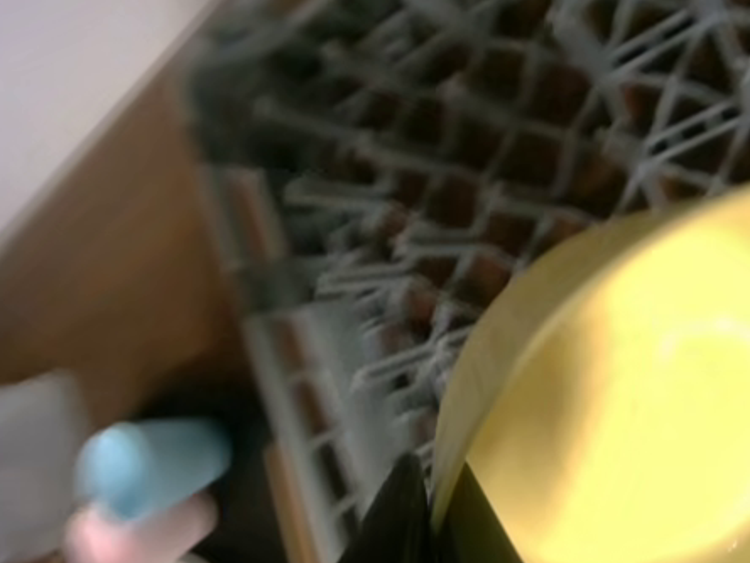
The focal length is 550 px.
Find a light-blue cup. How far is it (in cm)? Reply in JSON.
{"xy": [152, 460], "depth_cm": 42.0}
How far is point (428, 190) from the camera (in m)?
0.349
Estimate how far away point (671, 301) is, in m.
0.134
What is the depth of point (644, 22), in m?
0.276
